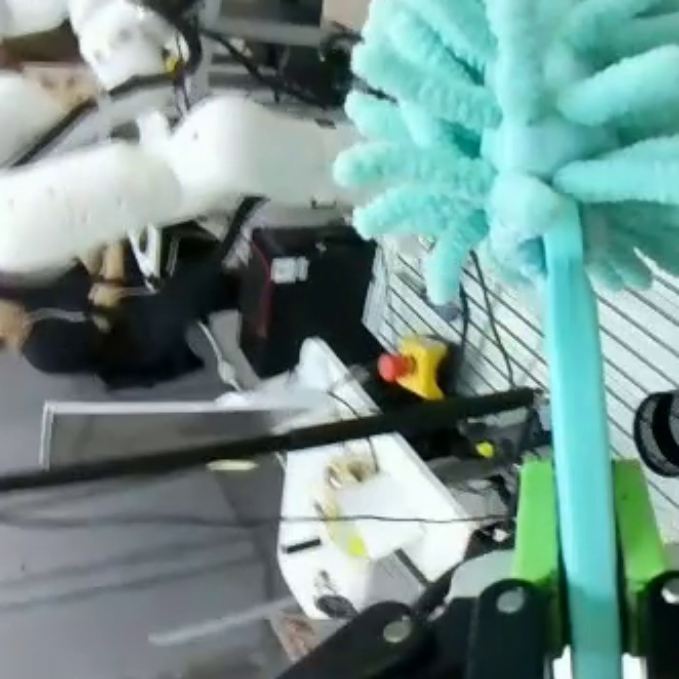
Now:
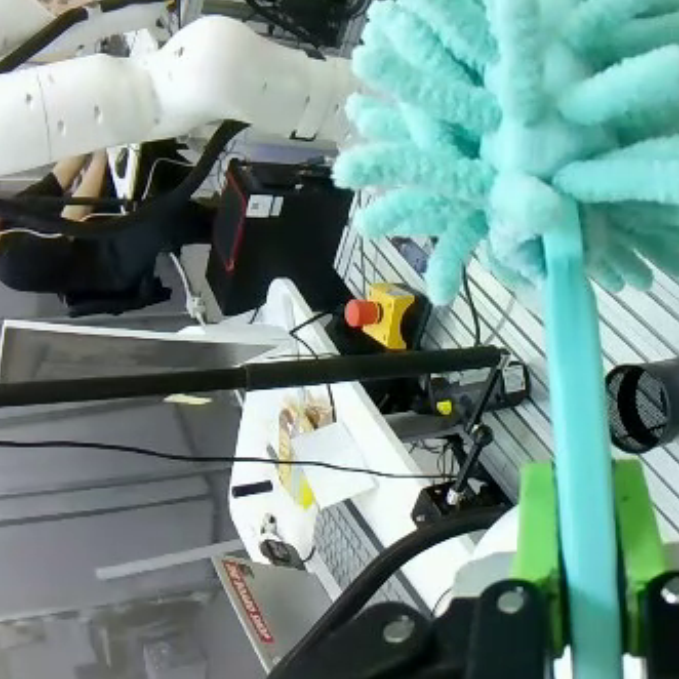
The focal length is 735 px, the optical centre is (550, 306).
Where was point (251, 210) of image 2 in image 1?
[277, 275]
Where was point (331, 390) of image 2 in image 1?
[371, 443]
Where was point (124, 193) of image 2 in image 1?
[150, 271]
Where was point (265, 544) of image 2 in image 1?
[320, 600]
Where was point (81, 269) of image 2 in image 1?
[112, 348]
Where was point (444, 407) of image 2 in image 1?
[484, 449]
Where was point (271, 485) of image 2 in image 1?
[321, 541]
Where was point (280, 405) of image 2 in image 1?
[322, 462]
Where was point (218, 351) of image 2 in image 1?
[258, 418]
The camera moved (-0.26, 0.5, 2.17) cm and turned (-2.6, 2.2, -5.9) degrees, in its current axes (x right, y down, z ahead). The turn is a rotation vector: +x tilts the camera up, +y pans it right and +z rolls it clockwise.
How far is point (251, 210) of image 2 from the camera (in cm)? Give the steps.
Match in image 1: (277, 275)
Lens distortion: too large to triangulate
Depth by eye ≈ 210.7 cm
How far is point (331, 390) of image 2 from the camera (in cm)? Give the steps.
Match in image 1: (371, 443)
Lens distortion: too large to triangulate
Depth by eye ≈ 101.7 cm
